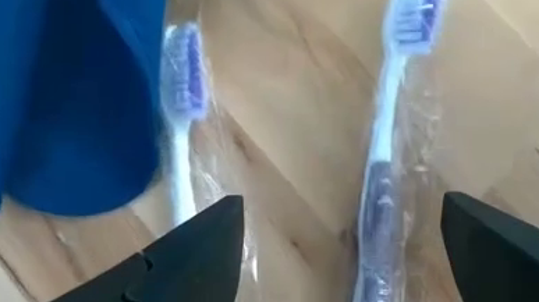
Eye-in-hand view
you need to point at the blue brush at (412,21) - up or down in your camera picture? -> Shift up.
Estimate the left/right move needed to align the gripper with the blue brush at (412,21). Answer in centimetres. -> 2.3 cm to the right, more or less.
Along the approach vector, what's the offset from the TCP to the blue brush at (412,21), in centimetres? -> 5.1 cm.
